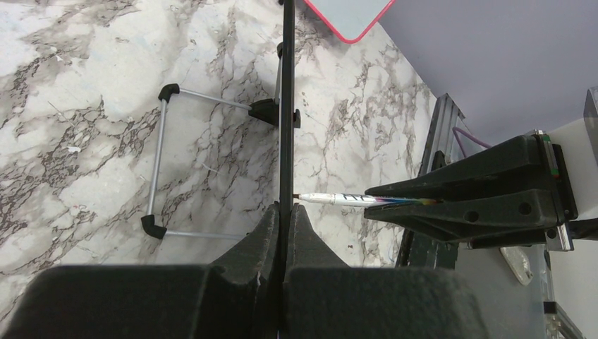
<question>Which way is the marker at x=355, y=200 from the fingertips, left or right, and how far? Roughly is fine. Say it as you would aloud.</question>
<answer>right: two inches</answer>
<question>Tell me whether the jaws would still fall short of the marker at x=355, y=200 once pushed 5 inches along their axis.</question>
<answer>no</answer>
